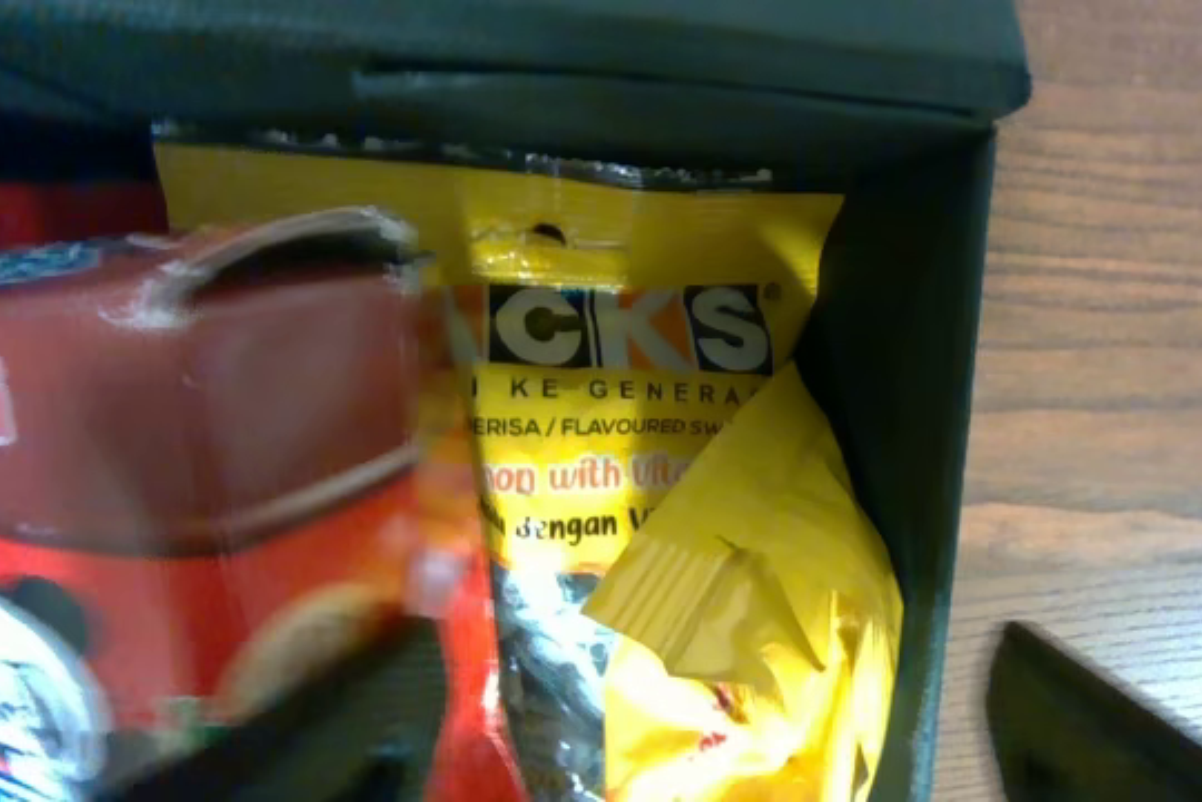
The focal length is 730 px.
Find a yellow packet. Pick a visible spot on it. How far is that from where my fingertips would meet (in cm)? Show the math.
Where the fingertips would meet: at (702, 658), depth: about 9.5 cm
Yellow packet: at (744, 598), depth: about 10.6 cm
Forward = object depth - fingertip depth = 10.6 - 9.5 = 1.1 cm
Right of the fingertips: about 0.6 cm
Down from the fingertips: about -0.5 cm
Straight-line distance = sqrt(forward^2 + right^2 + down^2) = sqrt(1.1^2 + 0.6^2 + (-0.5)^2) = 1.3 cm
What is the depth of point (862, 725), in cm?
11.1
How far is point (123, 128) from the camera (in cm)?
10.5
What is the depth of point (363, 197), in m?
0.114
